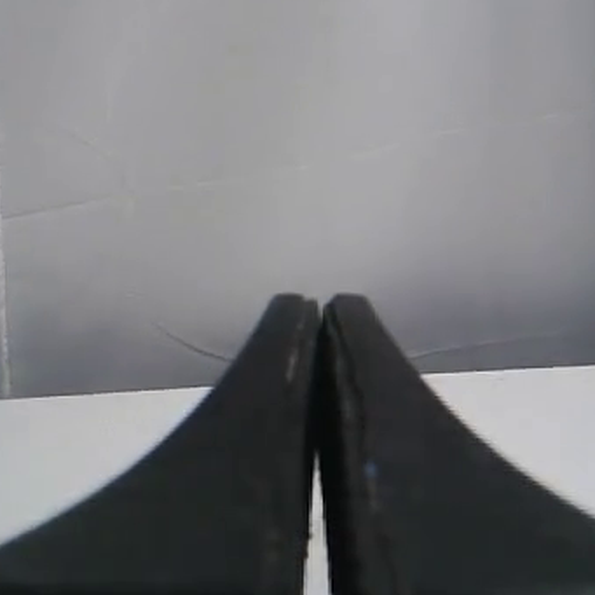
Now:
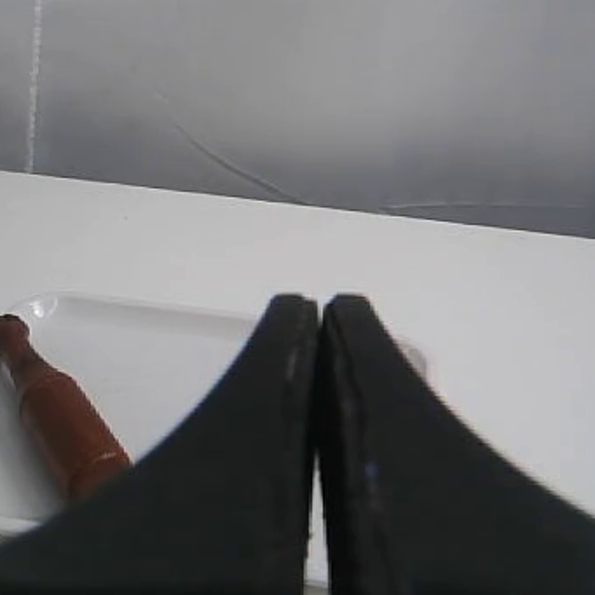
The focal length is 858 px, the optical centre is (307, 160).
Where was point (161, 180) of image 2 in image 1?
[140, 380]
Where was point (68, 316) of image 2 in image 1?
hidden
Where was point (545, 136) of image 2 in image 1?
[507, 271]
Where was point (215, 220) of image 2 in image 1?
hidden
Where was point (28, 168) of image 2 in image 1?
[5, 394]
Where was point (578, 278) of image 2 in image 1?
[565, 411]
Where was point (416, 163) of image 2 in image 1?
[389, 318]
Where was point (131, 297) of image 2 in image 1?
hidden
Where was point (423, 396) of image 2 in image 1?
on the gripper
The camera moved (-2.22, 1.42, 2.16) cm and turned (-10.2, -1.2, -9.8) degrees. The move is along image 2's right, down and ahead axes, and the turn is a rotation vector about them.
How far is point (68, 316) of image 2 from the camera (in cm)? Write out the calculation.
Match in image 1: hidden, so can't triangulate
Estimated depth ≈ 54.5 cm
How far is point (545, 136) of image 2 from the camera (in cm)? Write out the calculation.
Match in image 1: (507, 271)
Lens distortion: small
Without the rotation = (507, 271) rotated by (10.2, 1.2, 9.8) degrees = (515, 152)
Parallax in x = 515 - 545 = -30 px
Pixels from centre = 515 - 307 = 208 px
Depth = (focal length × move right - pixels from centre × move ahead) / parallax = (858 × (-2.22) - 208 × 2.16) / (-30) = (-1904.76 - 449.28) / (-30) = -2354.04 / (-30) = 78.5 cm
